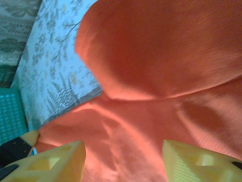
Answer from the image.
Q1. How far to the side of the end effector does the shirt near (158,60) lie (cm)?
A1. 2.6 centimetres right.

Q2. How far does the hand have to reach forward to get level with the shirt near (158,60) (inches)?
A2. 1.4 inches.

